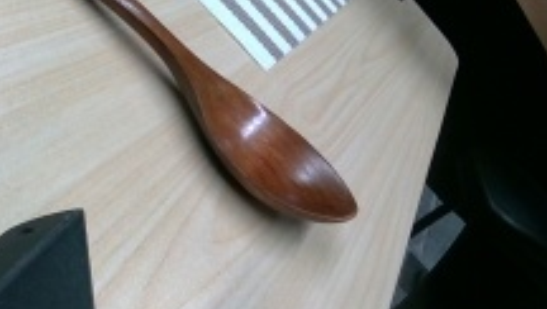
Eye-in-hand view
the spoon at (254, 140) z-depth:
18.3 centimetres
the spot at pixel (117, 77) z-depth:
17.3 centimetres
the spot at pixel (186, 198) z-depth:
16.2 centimetres
the spot at pixel (401, 13) z-depth:
43.9 centimetres
